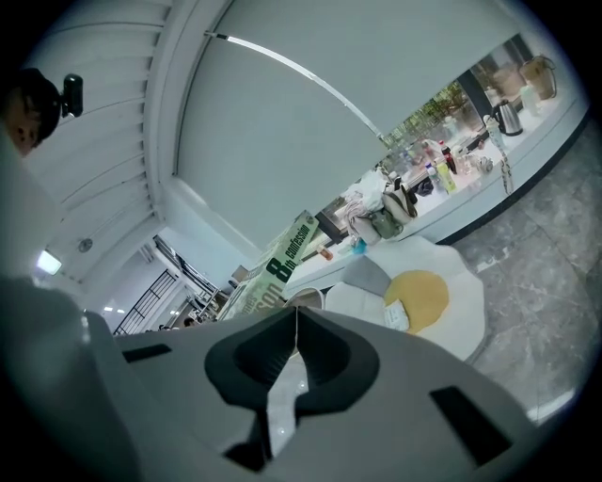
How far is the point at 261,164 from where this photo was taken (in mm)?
1108

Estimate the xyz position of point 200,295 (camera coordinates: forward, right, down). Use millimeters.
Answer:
(4949, -4022, 2339)

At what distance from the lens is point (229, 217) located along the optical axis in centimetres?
169.9

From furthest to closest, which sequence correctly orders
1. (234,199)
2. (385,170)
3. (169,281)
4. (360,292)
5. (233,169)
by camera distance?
(169,281)
(234,199)
(233,169)
(385,170)
(360,292)

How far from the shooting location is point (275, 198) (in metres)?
1.283

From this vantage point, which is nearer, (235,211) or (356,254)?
(356,254)

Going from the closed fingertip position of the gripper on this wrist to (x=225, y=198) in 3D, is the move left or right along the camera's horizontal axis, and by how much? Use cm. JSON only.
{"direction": "left", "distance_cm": 84.4}

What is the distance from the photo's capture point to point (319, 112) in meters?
0.734

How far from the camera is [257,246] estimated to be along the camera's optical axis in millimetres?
1856

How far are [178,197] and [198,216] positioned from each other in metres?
0.410

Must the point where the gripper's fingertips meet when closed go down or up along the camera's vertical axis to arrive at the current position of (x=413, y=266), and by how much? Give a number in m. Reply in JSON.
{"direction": "down", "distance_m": 0.119}

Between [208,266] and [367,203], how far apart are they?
2.964 meters

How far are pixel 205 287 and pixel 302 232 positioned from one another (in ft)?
20.358

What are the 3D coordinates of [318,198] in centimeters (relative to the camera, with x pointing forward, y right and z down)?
(113.6, 16.3, -33.1)

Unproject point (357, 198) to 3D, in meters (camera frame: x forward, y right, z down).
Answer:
(1.252, 0.558, -0.378)

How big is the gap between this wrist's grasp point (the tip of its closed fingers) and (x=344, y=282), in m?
0.917

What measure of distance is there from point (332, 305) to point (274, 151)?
1186 millimetres

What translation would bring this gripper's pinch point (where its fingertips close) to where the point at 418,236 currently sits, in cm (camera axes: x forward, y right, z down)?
(64.0, 76.6, -6.3)

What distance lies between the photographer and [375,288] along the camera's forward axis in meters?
0.838

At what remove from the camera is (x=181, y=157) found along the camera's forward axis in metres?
1.347

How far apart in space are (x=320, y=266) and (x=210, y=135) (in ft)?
5.590

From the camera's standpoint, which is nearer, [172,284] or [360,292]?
[360,292]

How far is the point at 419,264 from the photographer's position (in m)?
0.682

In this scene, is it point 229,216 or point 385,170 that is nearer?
point 385,170

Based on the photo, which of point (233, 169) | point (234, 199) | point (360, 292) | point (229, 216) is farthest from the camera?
point (229, 216)

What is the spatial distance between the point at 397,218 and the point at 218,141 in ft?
5.283

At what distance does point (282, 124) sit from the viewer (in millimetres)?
854
